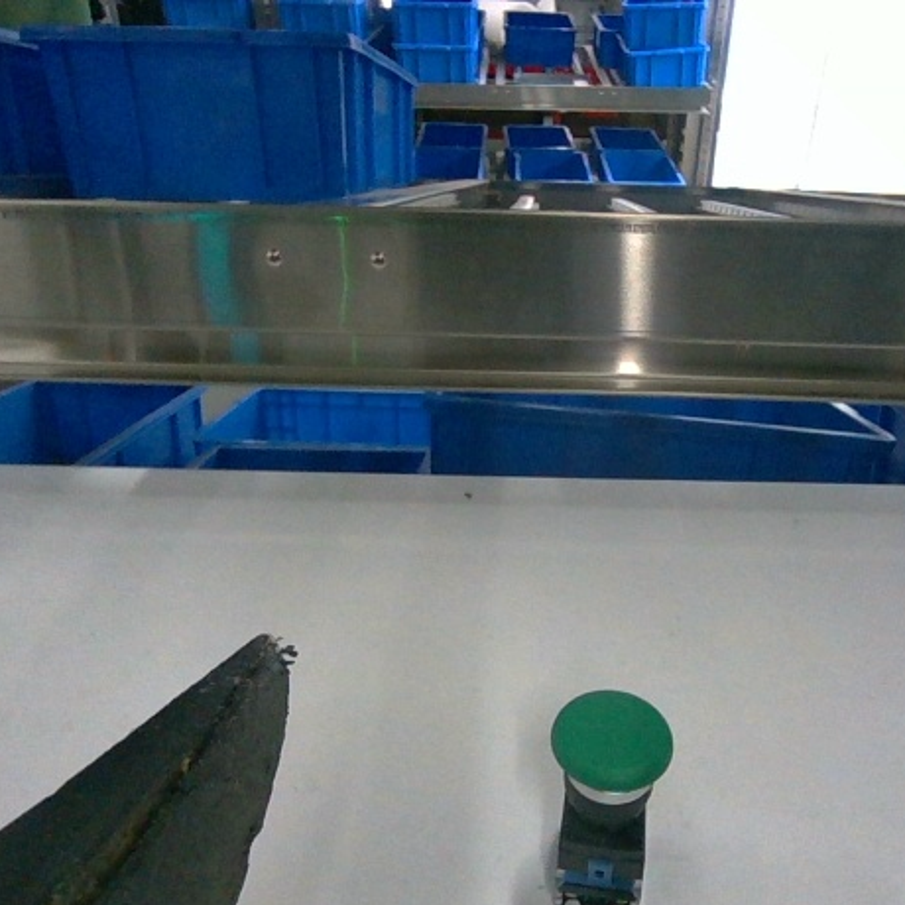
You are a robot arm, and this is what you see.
What width must the gripper clear to close on the green button? Give it in cm.
3.7
Measure how far the container seen at (278, 117) and the green button seen at (610, 738) are from each other. Give it in cm.
84.0
